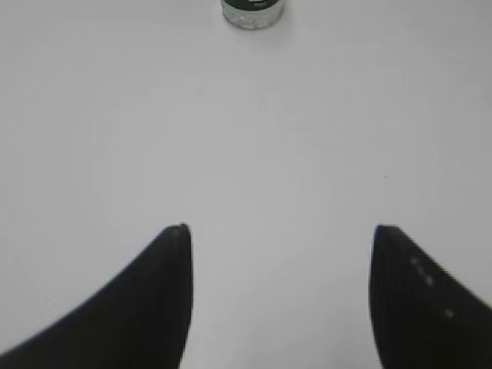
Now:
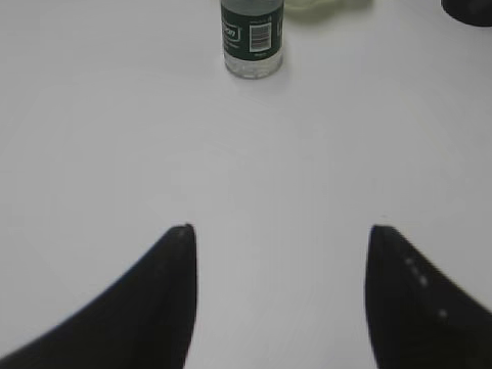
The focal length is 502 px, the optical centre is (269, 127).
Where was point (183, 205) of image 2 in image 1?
[180, 166]
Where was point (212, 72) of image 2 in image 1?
[209, 22]
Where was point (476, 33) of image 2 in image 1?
out of view
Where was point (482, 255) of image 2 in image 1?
[487, 218]
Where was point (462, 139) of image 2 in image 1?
[472, 96]
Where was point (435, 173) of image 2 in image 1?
[441, 132]
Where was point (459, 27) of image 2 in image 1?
out of view
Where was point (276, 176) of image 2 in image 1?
[276, 135]
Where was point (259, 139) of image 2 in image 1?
[258, 96]
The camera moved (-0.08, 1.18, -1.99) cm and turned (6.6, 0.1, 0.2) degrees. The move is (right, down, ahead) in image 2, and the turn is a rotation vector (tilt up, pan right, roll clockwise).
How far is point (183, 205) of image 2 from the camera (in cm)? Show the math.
Same point in image 1: (180, 166)
Lens distortion: small
Without the rotation = (180, 166) rotated by (-6.6, -0.1, -0.2) degrees = (178, 225)
Shift in y = 225 − 205 = 20 px
Pixels from centre = 225 − 127 = 98 px
Depth = (focal length × move down − pixels from centre × move ahead) / shift = (502 × 1.18 − 98 × (-1.99)) / 20 = (592.36 − (-195.02)) / 20 = 787.38 / 20 = 39.4 cm
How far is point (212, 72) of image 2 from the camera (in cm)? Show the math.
Same point in image 1: (209, 22)
Lens distortion: small
Without the rotation = (209, 22) rotated by (-6.6, -0.1, -0.2) degrees = (209, 81)
Shift in y = 81 − 72 = 9 px, too small to triangulate
Estimated depth ≈ 50.3 cm
